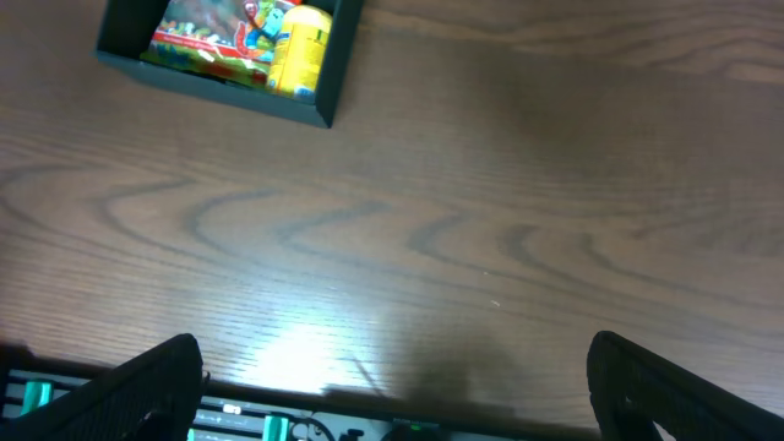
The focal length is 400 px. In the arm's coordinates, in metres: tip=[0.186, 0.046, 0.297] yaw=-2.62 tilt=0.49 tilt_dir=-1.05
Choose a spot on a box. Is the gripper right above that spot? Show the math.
Box: at (289, 109)
Spot straight below the gripper: (389, 271)
Gap right in the image ≈ -0.095 m
Gap up in the image ≈ 0.154 m
Image right, in the arm's axes = (cos(yaw), sin(yaw)) = (cos(-2.62), sin(-2.62)) = (-0.867, -0.498)
Image up, in the arm's axes = (-sin(yaw), cos(yaw)) = (0.498, -0.867)
Move = gap right · image right + gap up · image up = -0.095 · (-0.867, -0.498) + 0.154 · (0.498, -0.867) = (0.159, -0.086) m
Target = tip + move = (0.186, 0.046) + (0.159, -0.086) = (0.345, -0.040) m
Length of the move = √(0.159² + (-0.086)²) = 0.181 m
Lined up (within 0.02 m)? 0.181 ≥ 0.02, so no
